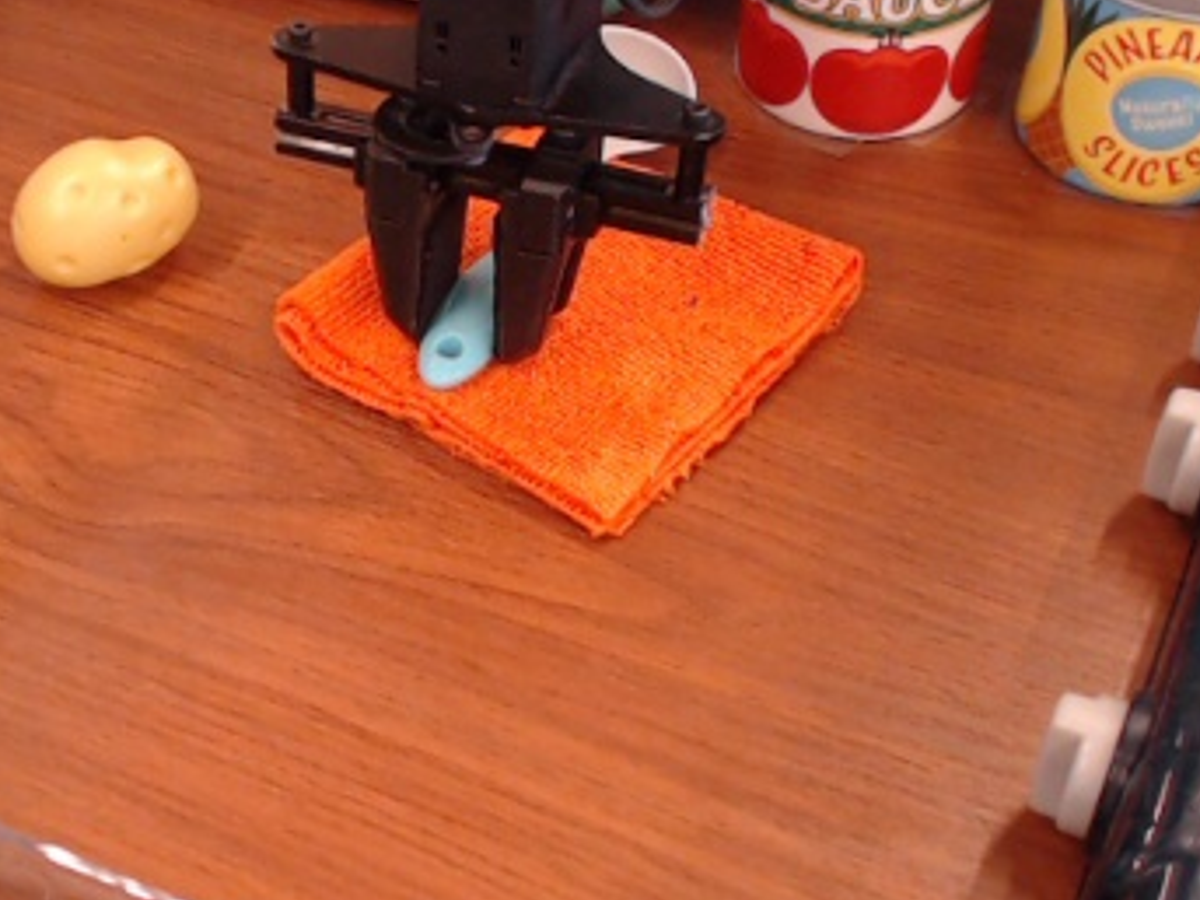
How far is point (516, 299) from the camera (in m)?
0.479
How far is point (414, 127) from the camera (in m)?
0.472
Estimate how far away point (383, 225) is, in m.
0.480
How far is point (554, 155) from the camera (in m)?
0.463
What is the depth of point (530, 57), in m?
0.444
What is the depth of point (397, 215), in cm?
47.7
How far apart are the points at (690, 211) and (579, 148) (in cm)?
2.8
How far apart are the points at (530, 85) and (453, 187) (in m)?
0.038
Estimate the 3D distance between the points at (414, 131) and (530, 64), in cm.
3.7
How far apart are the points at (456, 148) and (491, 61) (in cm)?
3.0
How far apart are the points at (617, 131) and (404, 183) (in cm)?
5.1
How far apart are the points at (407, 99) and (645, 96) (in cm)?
5.4
